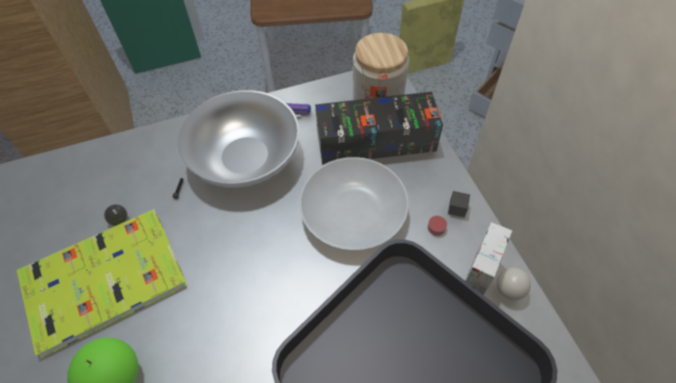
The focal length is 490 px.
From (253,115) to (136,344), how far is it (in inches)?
15.60

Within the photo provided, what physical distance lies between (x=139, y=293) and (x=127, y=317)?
0.04m

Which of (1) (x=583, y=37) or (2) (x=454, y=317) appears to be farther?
(1) (x=583, y=37)

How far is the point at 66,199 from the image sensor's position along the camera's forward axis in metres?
0.76

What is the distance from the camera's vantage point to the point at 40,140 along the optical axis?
154.9 centimetres

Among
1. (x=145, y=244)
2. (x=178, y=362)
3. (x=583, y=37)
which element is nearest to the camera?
(x=178, y=362)

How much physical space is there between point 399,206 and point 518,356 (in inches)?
9.96

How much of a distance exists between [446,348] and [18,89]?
4.523ft

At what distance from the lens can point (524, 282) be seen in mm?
631

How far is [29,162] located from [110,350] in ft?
1.35

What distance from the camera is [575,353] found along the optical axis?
2.035ft

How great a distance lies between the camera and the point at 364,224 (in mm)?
724

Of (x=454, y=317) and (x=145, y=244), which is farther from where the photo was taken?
(x=145, y=244)

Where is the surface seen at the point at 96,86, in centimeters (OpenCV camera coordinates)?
(-80.0, -34.8, 162.3)

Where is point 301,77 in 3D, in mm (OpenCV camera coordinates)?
(-164, -513, 2212)

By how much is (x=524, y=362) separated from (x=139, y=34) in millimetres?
2036

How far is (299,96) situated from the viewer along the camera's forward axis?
87.7cm

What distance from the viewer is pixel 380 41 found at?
2.536 feet

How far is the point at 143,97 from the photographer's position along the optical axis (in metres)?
2.16

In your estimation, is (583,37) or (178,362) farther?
(583,37)

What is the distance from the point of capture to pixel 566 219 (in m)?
1.02

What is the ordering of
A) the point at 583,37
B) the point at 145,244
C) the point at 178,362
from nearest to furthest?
1. the point at 178,362
2. the point at 145,244
3. the point at 583,37

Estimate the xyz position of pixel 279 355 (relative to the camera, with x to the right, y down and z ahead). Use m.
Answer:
(-0.070, 0.196, 0.585)
